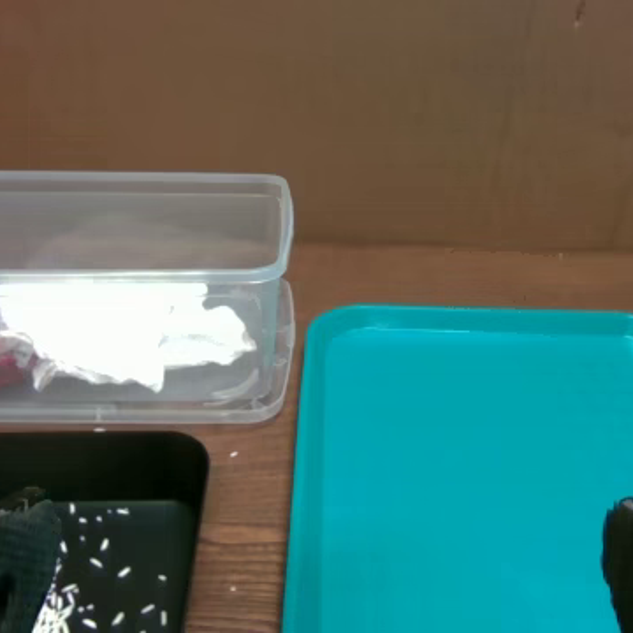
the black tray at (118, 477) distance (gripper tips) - 23.6 cm
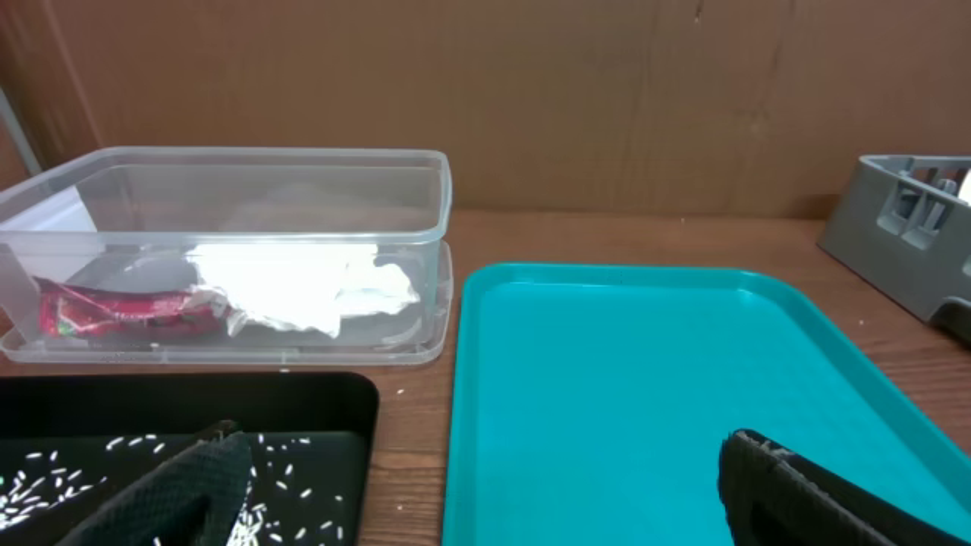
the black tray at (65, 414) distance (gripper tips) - 31.5 cm
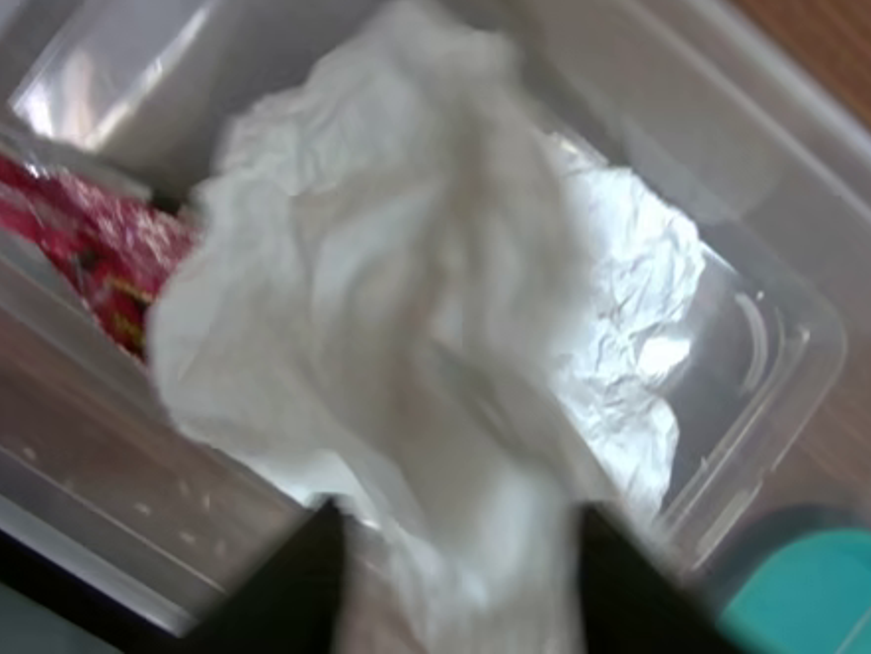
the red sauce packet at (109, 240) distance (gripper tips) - 17.0 cm
